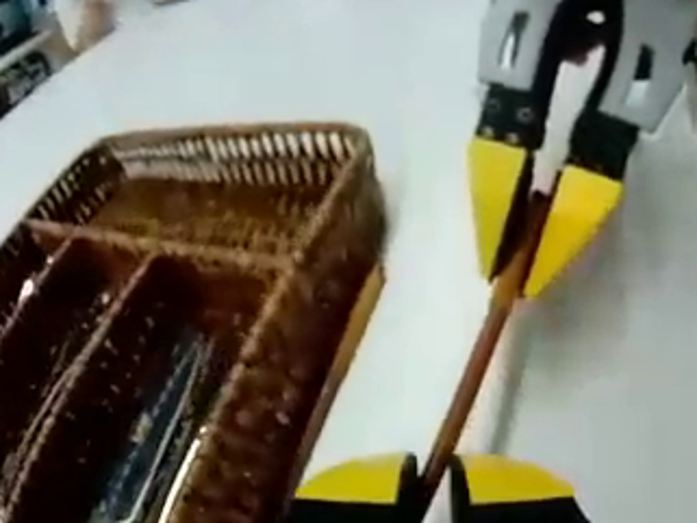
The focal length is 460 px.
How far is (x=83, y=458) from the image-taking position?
0.171 m

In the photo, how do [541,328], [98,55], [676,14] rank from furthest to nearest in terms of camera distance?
1. [98,55]
2. [541,328]
3. [676,14]

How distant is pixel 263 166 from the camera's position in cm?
28.8

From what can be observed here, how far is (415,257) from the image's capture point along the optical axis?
0.785 feet

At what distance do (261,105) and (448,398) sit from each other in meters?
0.326

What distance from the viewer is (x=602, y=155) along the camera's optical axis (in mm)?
132

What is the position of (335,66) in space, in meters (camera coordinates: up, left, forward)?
(0.196, 0.017, 0.435)

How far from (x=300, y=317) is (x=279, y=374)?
2.5cm

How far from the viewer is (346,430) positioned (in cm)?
18.3

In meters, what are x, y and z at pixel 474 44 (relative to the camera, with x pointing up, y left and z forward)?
(0.221, -0.122, 0.416)

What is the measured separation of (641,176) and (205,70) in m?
0.498

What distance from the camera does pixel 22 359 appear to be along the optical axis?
21.6 cm

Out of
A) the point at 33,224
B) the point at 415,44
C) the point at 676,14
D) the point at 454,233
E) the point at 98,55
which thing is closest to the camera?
the point at 676,14

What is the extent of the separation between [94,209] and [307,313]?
25.4 centimetres

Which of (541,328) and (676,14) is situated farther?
(541,328)

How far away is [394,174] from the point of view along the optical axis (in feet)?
0.956

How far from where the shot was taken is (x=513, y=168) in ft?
0.485

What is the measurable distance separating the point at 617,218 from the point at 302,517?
0.228 m

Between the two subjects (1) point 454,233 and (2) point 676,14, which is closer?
(2) point 676,14

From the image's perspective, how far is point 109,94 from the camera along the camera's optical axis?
58.1cm

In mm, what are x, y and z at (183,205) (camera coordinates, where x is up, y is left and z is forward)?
(40, 120, 316)

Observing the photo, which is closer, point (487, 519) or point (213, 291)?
point (487, 519)
